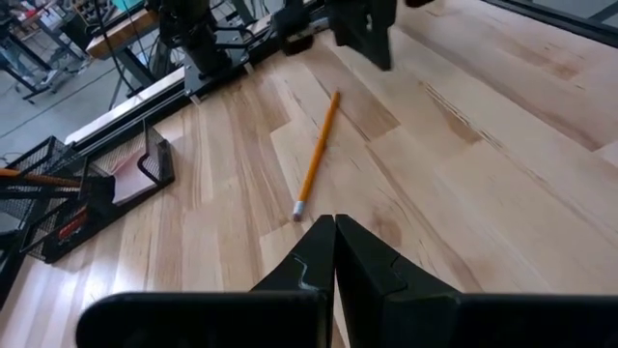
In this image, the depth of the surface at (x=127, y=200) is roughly 411 millimeters.
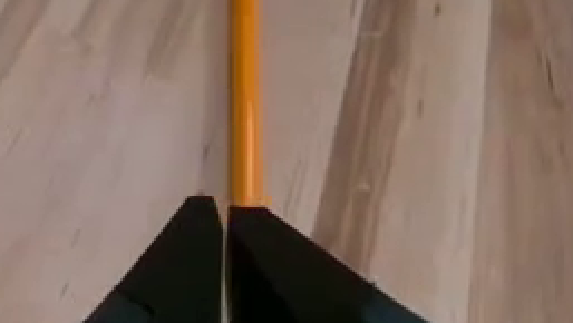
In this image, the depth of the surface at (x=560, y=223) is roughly 223 millimeters.
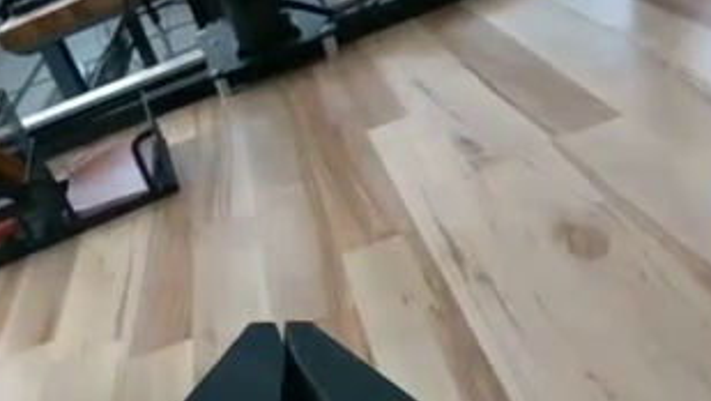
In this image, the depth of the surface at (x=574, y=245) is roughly 367 millimeters.
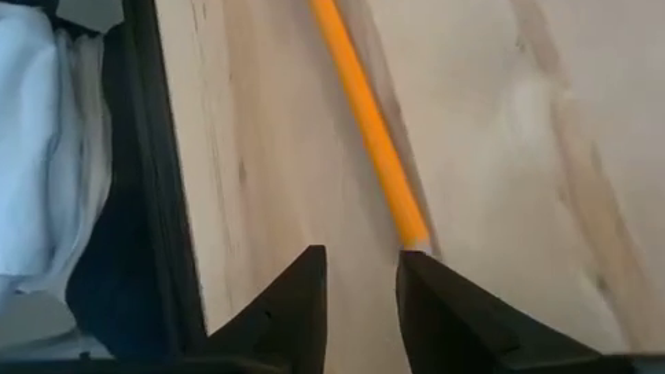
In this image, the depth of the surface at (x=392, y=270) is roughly 134 millimeters.
